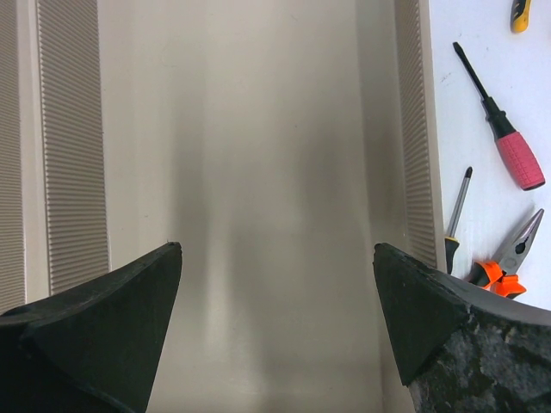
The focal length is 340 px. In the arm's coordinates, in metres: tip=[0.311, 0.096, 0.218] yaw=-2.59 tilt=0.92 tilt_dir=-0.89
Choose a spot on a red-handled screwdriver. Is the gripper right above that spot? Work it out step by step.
Red-handled screwdriver: at (521, 163)
Going straight down, the gripper lands at: (308, 233)
Offset right in the image: about 0.199 m
Offset up in the image: about 0.066 m
Image right, in the arm's axes = (cos(yaw), sin(yaw)) = (cos(-2.59), sin(-2.59)) = (-0.852, -0.524)
Image up, in the arm's axes = (-sin(yaw), cos(yaw)) = (0.524, -0.852)
Move = offset right * image right + offset up * image up = 0.199 * (-0.852, -0.524) + 0.066 * (0.524, -0.852) = (-0.135, -0.161) m
Goal = tip + move = (0.311, 0.096) + (-0.135, -0.161) = (0.176, -0.065) m
Distance to move = sqrt((-0.135)^2 + (-0.161)^2) = 0.210 m
Lined up (within 0.02 m)? 0.210 >= 0.02, so no
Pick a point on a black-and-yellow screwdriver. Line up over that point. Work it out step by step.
Black-and-yellow screwdriver: at (452, 244)
Going straight down, the gripper lands at: (308, 233)
Offset right in the image: about 0.140 m
Offset up in the image: about -0.010 m
Image right, in the arm's axes = (cos(yaw), sin(yaw)) = (cos(-2.59), sin(-2.59)) = (-0.852, -0.524)
Image up, in the arm's axes = (-sin(yaw), cos(yaw)) = (0.524, -0.852)
Move = offset right * image right + offset up * image up = 0.140 * (-0.852, -0.524) + (-0.010) * (0.524, -0.852) = (-0.125, -0.065) m
Goal = tip + move = (0.311, 0.096) + (-0.125, -0.065) = (0.186, 0.031) m
Distance to move = sqrt((-0.125)^2 + (-0.065)^2) = 0.141 m
Lined up already (within 0.02 m)? 0.141 >= 0.02, so no
